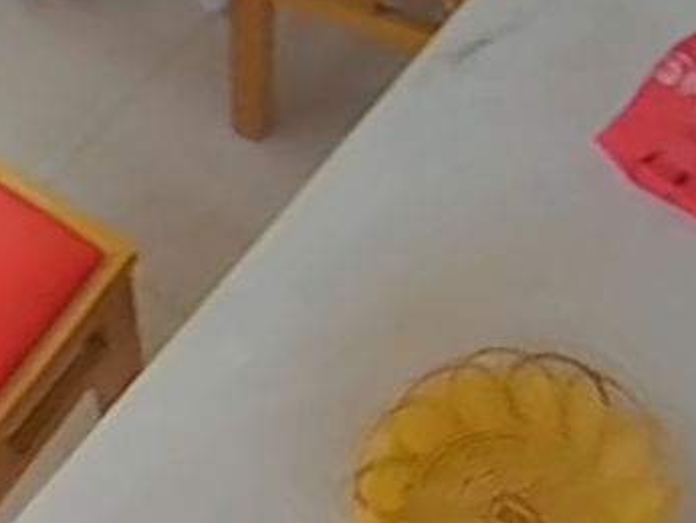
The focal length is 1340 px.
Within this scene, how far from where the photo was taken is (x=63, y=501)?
28.92 inches

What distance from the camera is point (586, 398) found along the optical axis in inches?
28.78

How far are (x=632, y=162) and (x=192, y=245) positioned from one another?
1.08 metres

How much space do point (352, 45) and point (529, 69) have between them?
2.226 ft

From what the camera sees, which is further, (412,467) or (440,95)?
(440,95)

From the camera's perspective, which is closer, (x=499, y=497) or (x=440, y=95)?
(x=499, y=497)

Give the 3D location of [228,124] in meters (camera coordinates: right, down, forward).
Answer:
(-0.156, -0.179, 1.747)

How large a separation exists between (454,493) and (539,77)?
30.6 cm

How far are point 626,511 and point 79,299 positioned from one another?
1.916ft

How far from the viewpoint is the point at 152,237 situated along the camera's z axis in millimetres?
1840

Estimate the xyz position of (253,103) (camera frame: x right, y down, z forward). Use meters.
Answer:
(-0.119, -0.197, 1.682)

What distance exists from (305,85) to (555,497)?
976 millimetres

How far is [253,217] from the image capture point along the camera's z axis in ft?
5.93

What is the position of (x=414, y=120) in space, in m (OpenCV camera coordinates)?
(0.043, -0.091, 0.876)

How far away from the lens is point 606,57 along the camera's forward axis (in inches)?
36.71

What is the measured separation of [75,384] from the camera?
3.944ft

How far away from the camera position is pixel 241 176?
70.15 inches

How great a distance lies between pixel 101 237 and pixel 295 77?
570mm

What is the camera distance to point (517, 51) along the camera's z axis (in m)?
0.88

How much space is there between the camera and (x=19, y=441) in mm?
1146
